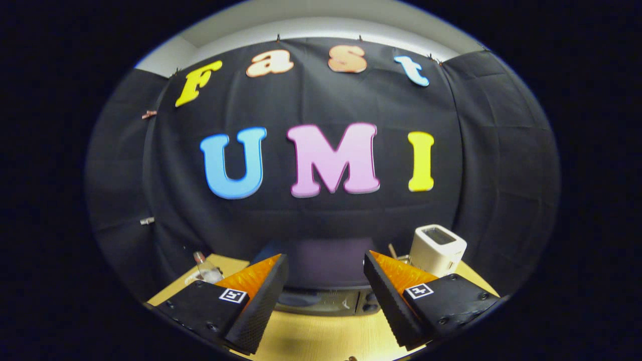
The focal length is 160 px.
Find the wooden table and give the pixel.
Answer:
(321, 336)

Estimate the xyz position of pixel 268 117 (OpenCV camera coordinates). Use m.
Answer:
(-0.230, -0.322, 0.581)

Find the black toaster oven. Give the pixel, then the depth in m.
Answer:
(326, 281), 0.282 m

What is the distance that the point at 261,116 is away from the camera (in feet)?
1.895

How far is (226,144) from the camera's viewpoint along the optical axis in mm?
580

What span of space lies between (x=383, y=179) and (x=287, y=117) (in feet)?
1.594

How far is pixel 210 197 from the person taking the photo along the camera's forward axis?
0.601 m

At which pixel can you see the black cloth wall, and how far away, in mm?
(321, 220), 653 mm

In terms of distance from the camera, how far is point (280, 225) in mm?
643

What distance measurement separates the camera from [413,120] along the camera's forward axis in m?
0.619

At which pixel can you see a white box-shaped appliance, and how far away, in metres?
(437, 249), 0.378 metres

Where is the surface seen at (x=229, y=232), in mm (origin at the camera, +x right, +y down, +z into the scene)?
(-430, 235, 629)

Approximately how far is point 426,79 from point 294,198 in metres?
1.018

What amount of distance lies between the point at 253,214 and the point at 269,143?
1.117 feet

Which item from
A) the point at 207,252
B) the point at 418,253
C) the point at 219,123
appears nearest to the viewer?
the point at 418,253

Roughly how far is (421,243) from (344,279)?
0.356 m

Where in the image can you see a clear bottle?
(206,268)

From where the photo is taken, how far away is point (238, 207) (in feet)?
2.032

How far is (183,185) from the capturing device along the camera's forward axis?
57.0 cm

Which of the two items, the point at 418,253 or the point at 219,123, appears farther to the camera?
the point at 219,123

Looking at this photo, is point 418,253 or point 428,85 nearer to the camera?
point 418,253

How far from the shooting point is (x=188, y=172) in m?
0.570
